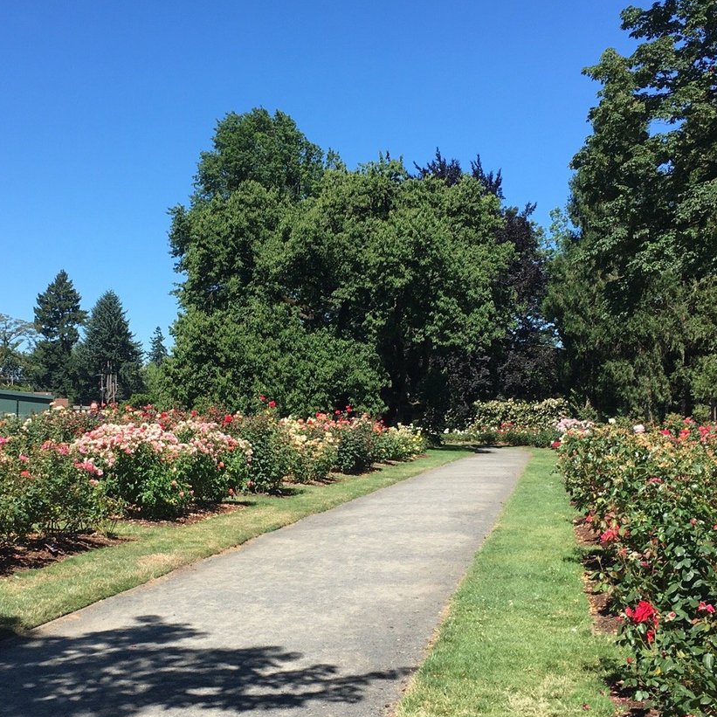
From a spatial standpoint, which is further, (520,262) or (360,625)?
(520,262)

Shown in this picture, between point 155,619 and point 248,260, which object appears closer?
point 155,619

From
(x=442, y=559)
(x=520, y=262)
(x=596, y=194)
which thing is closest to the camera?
(x=442, y=559)

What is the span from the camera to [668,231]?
24358mm

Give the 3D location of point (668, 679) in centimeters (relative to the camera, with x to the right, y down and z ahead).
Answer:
(148, 155, 381)

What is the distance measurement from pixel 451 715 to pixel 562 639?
1.77m

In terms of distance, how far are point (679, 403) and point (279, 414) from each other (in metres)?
15.3

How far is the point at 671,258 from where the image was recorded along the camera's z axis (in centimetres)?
2388

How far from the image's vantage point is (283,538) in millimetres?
10459

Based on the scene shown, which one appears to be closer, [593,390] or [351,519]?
[351,519]

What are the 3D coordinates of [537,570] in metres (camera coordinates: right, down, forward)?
(1.88, 2.25, 8.32)

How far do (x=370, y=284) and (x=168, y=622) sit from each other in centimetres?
2263

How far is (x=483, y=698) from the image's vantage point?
470cm

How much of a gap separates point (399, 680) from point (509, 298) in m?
32.2

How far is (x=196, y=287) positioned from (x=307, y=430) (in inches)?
685

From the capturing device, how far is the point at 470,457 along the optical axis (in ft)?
94.7

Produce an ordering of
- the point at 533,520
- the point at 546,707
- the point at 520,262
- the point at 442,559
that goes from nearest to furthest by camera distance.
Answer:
the point at 546,707 < the point at 442,559 < the point at 533,520 < the point at 520,262

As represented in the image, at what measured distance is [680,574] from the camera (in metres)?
4.75

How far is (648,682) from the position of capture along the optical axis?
12.7 ft

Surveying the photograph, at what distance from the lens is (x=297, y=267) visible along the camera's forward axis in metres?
28.8

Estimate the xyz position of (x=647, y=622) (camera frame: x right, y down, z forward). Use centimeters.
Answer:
(153, 140, 422)

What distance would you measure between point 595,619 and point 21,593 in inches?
198

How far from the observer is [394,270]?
1112 inches
